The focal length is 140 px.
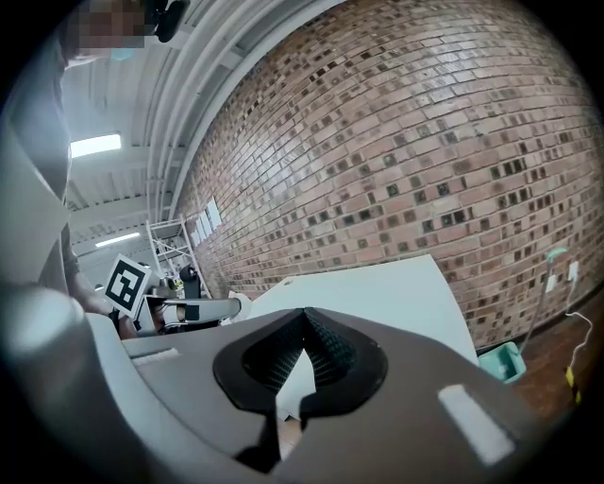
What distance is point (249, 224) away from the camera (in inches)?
40.73

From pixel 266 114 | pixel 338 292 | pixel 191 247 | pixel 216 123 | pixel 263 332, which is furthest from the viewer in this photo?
pixel 191 247

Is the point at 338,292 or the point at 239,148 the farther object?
the point at 239,148

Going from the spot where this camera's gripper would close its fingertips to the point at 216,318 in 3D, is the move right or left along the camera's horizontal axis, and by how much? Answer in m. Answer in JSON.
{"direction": "left", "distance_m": 0.118}

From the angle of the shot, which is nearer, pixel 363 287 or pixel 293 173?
pixel 363 287

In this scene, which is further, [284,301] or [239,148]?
[239,148]

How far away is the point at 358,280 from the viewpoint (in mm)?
537

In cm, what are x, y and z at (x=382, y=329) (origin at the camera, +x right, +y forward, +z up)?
(4.6, 6.8, -5.3)

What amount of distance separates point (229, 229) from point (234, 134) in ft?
2.657

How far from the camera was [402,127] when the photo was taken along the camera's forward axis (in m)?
0.412

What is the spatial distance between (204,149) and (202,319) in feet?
5.973

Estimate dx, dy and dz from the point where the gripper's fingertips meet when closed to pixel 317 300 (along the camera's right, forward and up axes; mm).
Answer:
(58, 402, -177)

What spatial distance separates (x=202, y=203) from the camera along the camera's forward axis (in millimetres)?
1478

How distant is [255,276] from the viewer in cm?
116.2

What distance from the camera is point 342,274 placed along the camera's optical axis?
2.127ft

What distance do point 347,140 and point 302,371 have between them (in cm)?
80.0

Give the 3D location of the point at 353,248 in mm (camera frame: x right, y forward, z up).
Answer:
(236, 656, -45)

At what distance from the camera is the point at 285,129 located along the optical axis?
0.689 meters

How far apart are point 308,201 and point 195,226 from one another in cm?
189.2

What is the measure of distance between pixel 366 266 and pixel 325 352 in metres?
0.631

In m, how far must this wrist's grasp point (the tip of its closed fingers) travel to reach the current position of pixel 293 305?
0.470

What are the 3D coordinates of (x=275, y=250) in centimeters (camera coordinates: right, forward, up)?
(-19.4, 94.6, -7.6)

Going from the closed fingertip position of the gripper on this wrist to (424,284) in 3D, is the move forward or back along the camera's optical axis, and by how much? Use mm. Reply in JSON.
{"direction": "forward", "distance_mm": 221}

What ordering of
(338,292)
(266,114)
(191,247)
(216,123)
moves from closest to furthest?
(338,292) → (266,114) → (216,123) → (191,247)

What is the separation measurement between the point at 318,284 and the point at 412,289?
39.9cm

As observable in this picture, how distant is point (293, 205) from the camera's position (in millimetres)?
780

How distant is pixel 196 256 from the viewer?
6.755ft
